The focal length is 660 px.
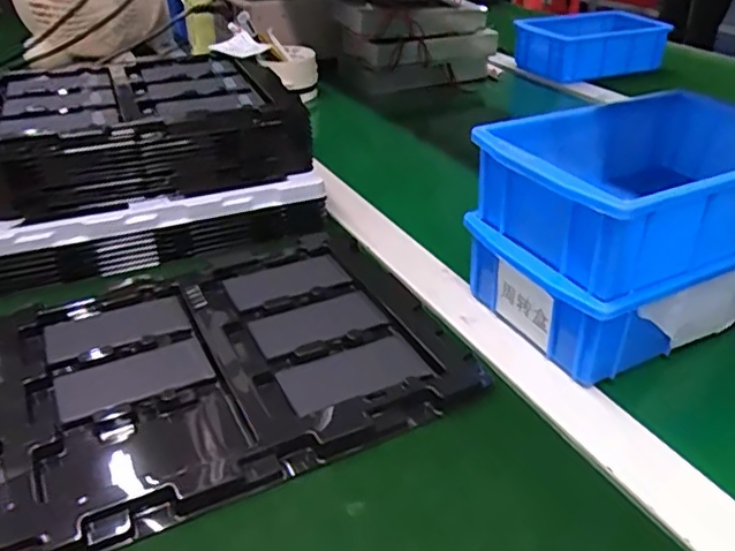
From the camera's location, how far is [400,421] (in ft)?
1.247

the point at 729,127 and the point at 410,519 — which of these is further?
the point at 729,127

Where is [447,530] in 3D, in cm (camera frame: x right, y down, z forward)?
(3.9, 12.4, 32.0)

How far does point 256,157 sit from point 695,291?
13.71 inches

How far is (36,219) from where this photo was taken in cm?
49.8

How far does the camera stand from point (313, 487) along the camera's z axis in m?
0.343

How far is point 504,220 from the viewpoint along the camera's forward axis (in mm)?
431

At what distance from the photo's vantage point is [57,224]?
0.498 metres

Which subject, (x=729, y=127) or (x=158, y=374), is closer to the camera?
(x=158, y=374)

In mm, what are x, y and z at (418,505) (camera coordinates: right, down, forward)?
(26, 117, 335)

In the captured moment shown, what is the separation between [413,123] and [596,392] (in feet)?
2.025

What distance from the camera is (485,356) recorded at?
16.75 inches

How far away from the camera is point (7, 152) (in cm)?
49.2

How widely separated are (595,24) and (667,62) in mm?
125

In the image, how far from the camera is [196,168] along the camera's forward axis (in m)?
0.537

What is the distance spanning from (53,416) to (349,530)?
18.6cm

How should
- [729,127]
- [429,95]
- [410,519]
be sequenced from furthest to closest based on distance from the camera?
[429,95] → [729,127] → [410,519]

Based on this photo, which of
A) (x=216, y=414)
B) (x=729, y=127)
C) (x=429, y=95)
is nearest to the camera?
(x=216, y=414)

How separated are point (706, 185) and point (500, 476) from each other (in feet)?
0.631

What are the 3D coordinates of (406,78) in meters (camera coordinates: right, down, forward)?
(0.054, -0.274, 0.911)

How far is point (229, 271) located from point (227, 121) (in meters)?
0.132

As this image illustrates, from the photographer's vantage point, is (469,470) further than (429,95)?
No

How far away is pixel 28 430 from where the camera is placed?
36.8 centimetres
